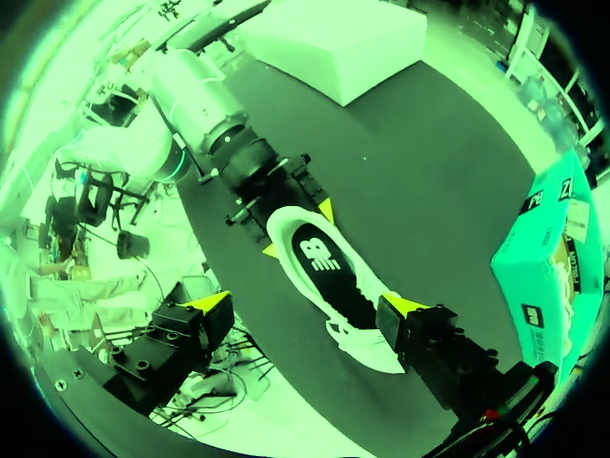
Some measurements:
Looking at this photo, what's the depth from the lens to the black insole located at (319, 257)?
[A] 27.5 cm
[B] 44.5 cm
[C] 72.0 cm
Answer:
A
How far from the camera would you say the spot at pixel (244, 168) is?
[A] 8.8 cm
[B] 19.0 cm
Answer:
B
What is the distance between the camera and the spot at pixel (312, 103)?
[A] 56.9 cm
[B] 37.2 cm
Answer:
B
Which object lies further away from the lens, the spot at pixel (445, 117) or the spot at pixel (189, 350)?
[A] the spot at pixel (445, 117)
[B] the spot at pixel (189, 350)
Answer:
A
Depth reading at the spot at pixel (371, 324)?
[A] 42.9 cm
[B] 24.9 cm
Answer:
B
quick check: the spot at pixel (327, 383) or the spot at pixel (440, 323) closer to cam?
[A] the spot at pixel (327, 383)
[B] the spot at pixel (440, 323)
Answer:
B
